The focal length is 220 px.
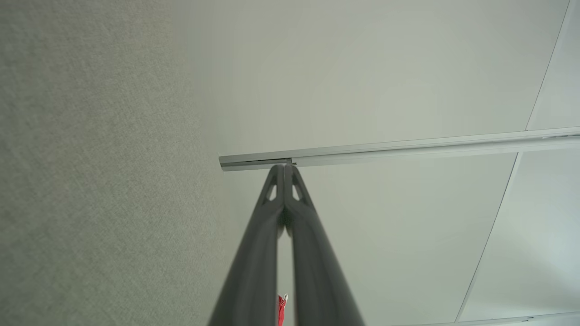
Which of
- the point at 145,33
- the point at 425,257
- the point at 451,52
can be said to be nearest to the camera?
the point at 145,33

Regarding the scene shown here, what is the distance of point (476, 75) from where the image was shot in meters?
0.590

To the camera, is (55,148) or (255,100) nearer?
(55,148)

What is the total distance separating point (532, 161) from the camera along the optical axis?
676 millimetres

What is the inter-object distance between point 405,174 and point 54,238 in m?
0.774

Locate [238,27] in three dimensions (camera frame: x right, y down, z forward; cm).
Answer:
(-13.7, -33.9, 58.7)

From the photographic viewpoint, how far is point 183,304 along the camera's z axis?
9.95 inches

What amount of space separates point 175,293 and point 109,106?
0.206m

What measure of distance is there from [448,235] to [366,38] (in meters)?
0.740

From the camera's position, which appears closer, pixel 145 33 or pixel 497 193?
pixel 145 33

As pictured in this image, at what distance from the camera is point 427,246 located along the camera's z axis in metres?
0.816

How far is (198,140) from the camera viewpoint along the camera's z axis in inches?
13.83

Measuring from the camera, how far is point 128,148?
19.9 centimetres

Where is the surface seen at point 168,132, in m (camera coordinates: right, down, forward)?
(-0.146, -0.027, 0.266)

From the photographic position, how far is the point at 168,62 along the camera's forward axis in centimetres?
28.8

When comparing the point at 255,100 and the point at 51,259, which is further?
the point at 255,100

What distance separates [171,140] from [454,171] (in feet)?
2.619

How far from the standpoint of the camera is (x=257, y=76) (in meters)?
0.636

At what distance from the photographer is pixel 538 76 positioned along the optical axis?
589 mm

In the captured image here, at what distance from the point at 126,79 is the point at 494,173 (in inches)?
37.73

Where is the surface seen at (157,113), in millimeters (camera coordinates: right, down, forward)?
(-149, -47, 247)

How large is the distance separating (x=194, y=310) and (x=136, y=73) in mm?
286

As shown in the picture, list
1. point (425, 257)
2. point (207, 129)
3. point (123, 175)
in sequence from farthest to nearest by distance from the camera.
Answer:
point (425, 257), point (207, 129), point (123, 175)
